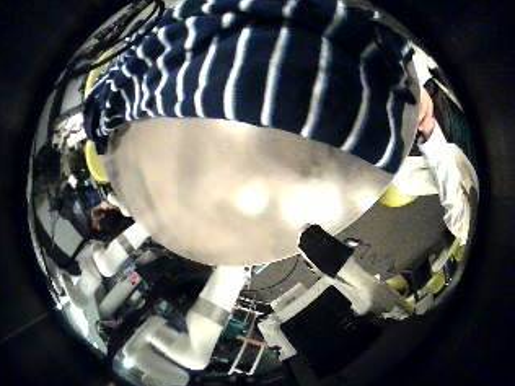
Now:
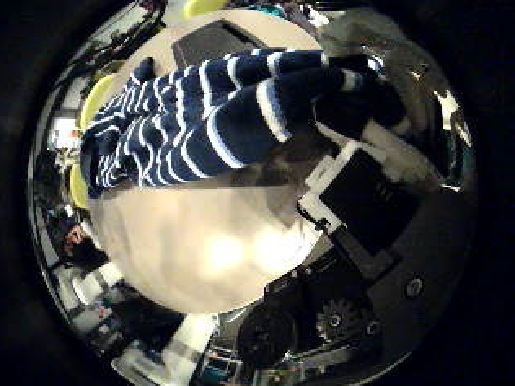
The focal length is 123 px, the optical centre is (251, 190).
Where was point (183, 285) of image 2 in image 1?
[213, 229]
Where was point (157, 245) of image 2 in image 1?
[178, 175]
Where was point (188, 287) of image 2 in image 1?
[220, 231]
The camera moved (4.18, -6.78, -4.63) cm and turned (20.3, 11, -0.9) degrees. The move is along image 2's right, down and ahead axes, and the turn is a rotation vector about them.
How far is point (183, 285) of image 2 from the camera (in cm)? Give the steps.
In image 1: (213, 229)
Lens distortion: too large to triangulate
Depth by eye ≈ 17.1 cm
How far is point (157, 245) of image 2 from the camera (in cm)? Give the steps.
In image 1: (178, 175)
Lens distortion: too large to triangulate
Depth by eye ≈ 16.7 cm
